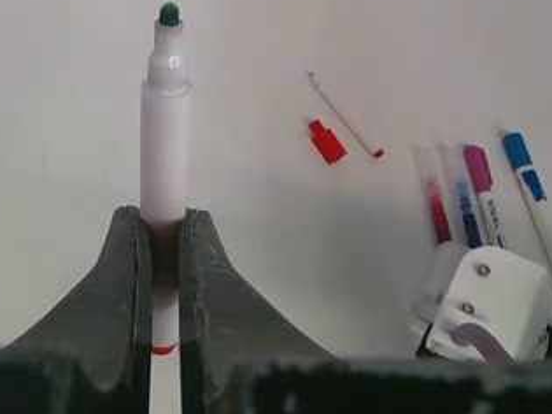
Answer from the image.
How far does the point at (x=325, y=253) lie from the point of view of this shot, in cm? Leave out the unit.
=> 48.6
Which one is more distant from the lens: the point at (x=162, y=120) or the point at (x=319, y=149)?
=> point at (x=319, y=149)
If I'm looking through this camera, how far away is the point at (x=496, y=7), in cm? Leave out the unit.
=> 68.8
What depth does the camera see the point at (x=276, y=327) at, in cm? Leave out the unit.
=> 8.8
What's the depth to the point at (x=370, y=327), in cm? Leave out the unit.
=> 48.0
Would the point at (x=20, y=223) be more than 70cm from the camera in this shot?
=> Nope.
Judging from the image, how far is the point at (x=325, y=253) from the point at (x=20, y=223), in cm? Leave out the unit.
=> 20.8
